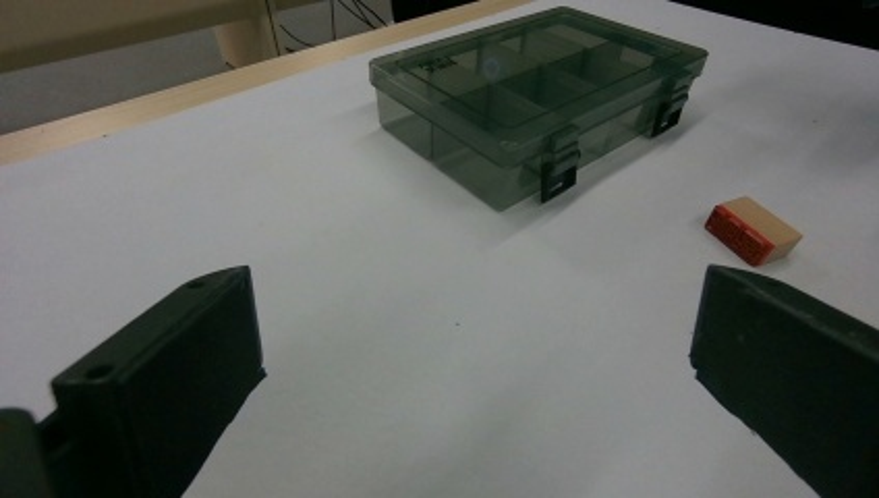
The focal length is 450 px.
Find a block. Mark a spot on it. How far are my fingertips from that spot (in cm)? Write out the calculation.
Where the fingertips would meet: pixel (477, 279), depth ≈ 11.4 cm
Block: pixel (753, 229), depth ≈ 23.0 cm
Ahead = object depth − fingertip depth = 23.0 − 11.4 = 11.6 cm
Right of the fingertips ≈ 15.2 cm
Down from the fingertips ≈ -1.8 cm
Straight-line distance = √(ahead² + right² + down²) = √(11.6² + 15.2² + (-1.8)²) = 19.2 cm
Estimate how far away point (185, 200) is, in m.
0.266
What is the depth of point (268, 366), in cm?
18.8
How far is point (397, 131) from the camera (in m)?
0.311
